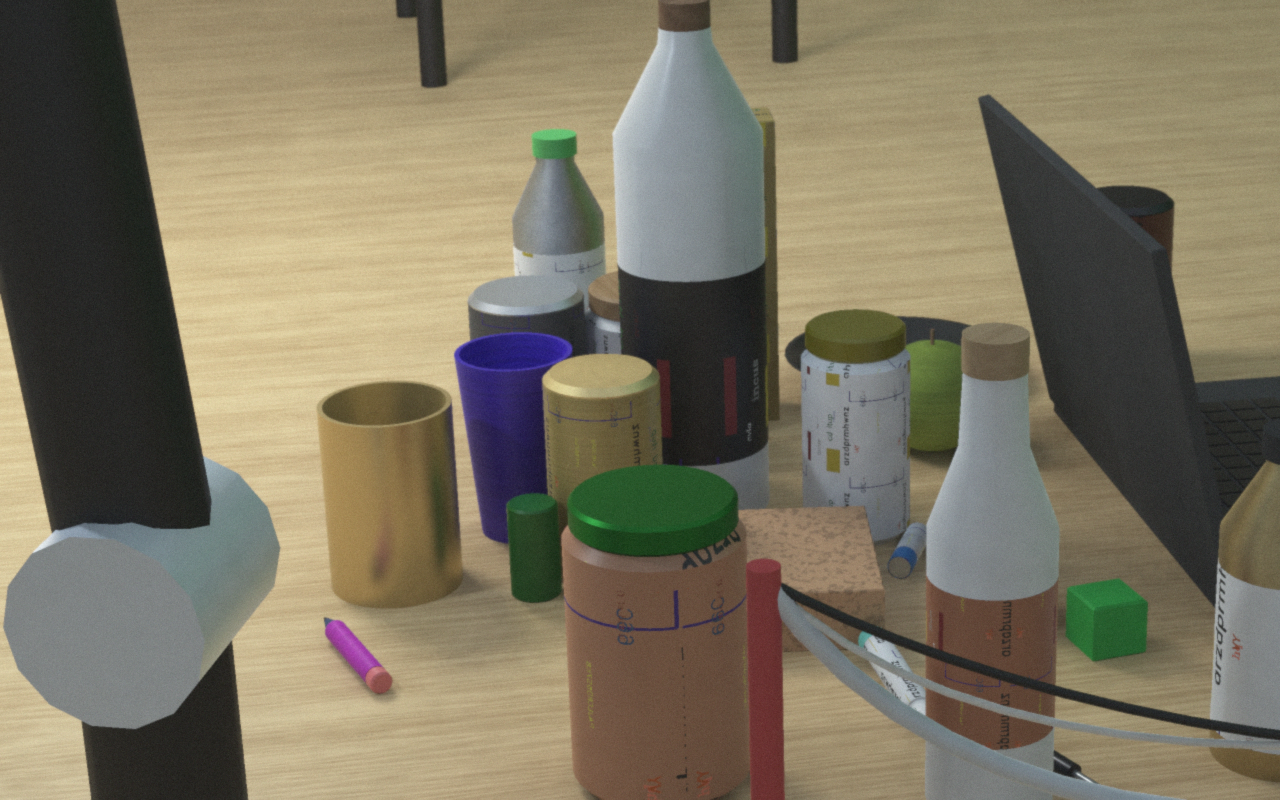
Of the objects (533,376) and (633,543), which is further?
(533,376)

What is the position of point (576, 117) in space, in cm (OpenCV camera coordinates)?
(-6.3, -28.1, 247.1)

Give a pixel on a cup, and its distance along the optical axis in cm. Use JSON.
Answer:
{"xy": [506, 418], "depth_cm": 144.0}

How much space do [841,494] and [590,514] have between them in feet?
1.09

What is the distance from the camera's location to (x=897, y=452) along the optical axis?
4.711 feet

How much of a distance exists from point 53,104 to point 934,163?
141.7cm

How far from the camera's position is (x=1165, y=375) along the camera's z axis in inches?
51.34

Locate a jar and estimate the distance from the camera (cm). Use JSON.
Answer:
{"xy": [657, 634], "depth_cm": 113.3}

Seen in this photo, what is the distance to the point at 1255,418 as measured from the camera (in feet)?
5.22

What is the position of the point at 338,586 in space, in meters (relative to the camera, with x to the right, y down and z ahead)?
(-0.171, 0.106, 1.409)

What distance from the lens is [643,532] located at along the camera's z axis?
1119 millimetres

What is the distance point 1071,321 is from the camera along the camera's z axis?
1.50 m

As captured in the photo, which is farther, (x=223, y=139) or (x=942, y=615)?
(x=223, y=139)

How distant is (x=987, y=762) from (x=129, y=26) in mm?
2293

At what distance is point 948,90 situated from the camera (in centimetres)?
252.4

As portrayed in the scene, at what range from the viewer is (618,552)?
3.694 feet

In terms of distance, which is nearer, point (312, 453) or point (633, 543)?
point (633, 543)

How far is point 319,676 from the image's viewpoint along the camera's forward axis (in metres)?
1.32

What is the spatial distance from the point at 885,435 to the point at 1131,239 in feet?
0.69
